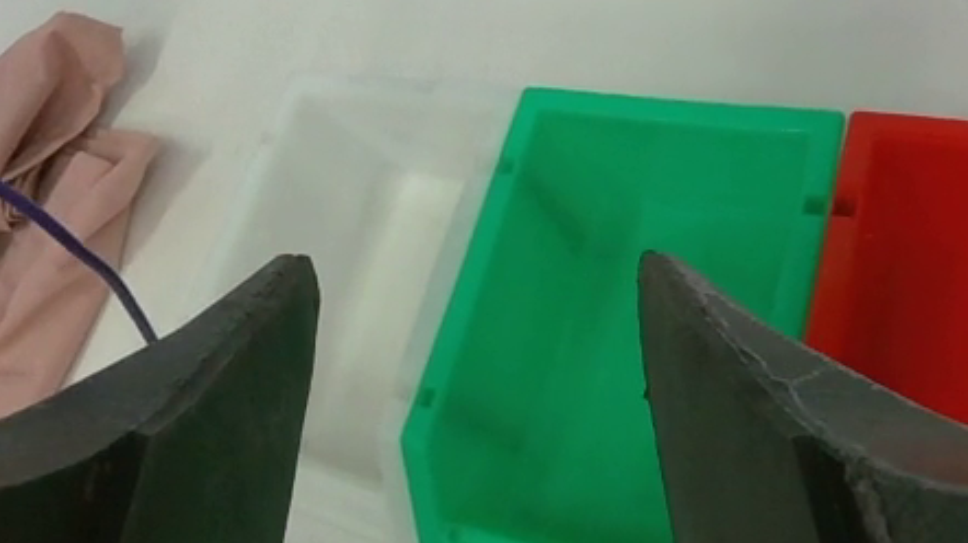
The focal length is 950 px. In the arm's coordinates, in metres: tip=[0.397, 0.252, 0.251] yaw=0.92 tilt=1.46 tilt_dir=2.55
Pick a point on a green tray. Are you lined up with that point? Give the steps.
Green tray: pixel (695, 180)
Where the gripper would land if lowered vertically: (756, 534)
Offset right in the picture: about 0.002 m
Offset up in the picture: about 0.125 m
Picture right, in the arm's axes = (cos(yaw), sin(yaw)) = (cos(0.92), sin(0.92)) = (0.606, 0.796)
Picture up, in the arm's axes = (-sin(yaw), cos(yaw)) = (-0.796, 0.606)
Move = offset right * picture right + offset up * picture up = 0.002 * (0.606, 0.796) + 0.125 * (-0.796, 0.606) = (-0.098, 0.077) m
Target = tip + move = (0.397, 0.252) + (-0.098, 0.077) = (0.299, 0.329) m
Distance to move = sqrt((-0.098)^2 + 0.077^2) = 0.125 m
Lined up (within 0.02 m)? 0.125 >= 0.02, so no
